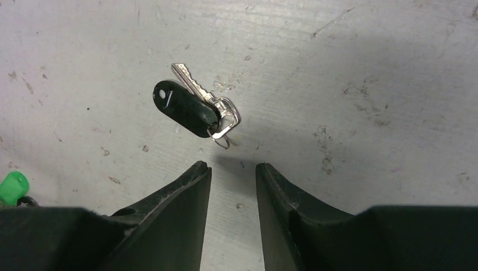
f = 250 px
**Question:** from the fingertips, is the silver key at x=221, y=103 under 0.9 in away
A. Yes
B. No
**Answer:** B.

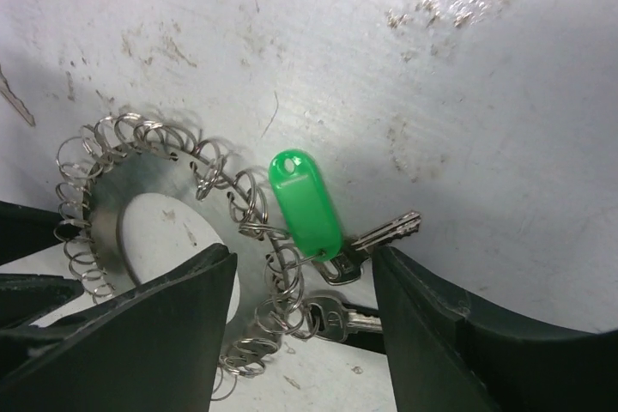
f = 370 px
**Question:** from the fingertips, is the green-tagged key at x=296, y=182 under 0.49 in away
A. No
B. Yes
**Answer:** A.

